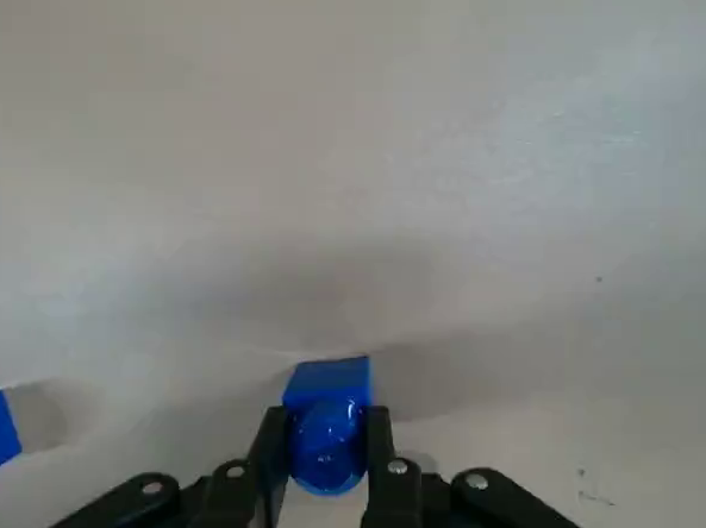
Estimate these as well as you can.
Along the camera's viewing axis, pixel x=410, y=63 is 18.4 cm out.
Of pixel x=242, y=498 and pixel x=110, y=150, the shallower in depth is pixel x=242, y=498.
Straight-line distance, pixel x=553, y=426 to pixel x=410, y=63: 16.0 cm.
The depth at pixel x=553, y=426 is 19.0 cm.
Pixel x=670, y=407 has a depth from the camera of 18.6 cm.
Between pixel x=242, y=498 and pixel x=663, y=83, the distance is 20.5 cm.
